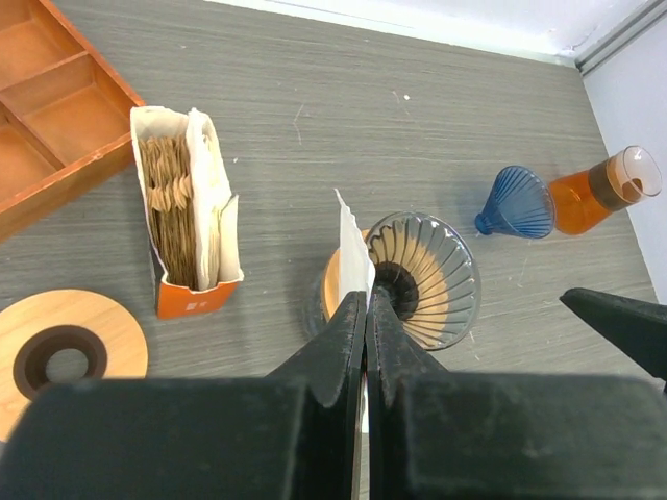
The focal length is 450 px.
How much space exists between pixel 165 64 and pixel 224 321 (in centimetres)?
28.8

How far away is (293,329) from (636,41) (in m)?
0.765

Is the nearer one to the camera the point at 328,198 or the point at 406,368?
the point at 406,368

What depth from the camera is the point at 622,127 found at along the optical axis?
761 mm

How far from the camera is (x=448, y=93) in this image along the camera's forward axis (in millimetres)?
646

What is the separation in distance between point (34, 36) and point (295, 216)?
0.301m

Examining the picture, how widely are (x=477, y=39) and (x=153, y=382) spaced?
794mm

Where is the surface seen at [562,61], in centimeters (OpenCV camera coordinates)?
(41.7, -34.3, 78.7)

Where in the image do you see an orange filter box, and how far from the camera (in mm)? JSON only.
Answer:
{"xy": [189, 223], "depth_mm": 359}

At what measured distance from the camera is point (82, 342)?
377mm

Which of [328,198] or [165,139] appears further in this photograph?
[328,198]

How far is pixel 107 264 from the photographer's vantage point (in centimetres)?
42.0

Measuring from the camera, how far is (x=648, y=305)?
0.202m

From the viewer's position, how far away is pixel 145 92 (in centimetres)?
48.5

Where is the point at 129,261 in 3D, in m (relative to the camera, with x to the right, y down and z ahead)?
(-0.185, 0.011, 0.427)

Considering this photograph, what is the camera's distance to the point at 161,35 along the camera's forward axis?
511mm

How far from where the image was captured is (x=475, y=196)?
1.977 ft

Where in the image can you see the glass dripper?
(429, 275)

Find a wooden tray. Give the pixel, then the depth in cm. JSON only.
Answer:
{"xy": [11, 136], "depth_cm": 42.4}

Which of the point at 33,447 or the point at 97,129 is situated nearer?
the point at 33,447
